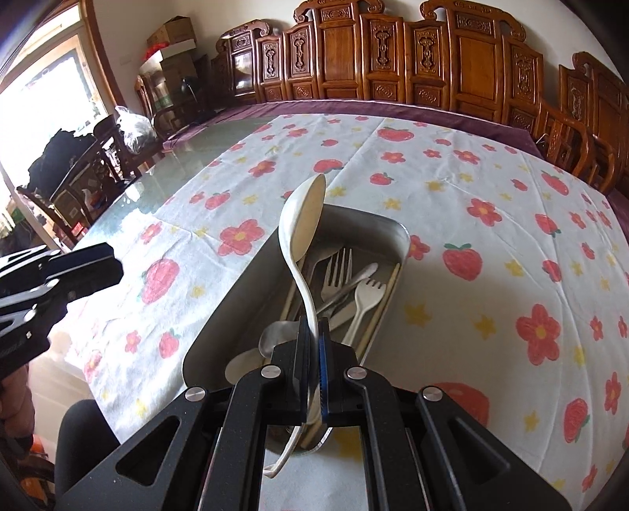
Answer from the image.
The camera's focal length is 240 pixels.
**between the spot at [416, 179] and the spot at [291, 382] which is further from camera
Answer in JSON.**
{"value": "spot at [416, 179]"}

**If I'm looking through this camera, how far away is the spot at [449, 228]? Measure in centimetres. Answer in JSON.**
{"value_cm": 26.2}

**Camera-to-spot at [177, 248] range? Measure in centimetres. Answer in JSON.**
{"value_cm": 33.0}

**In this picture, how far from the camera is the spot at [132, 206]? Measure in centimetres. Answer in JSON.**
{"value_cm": 48.8}

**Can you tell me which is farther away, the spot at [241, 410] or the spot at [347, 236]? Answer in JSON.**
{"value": "spot at [347, 236]"}

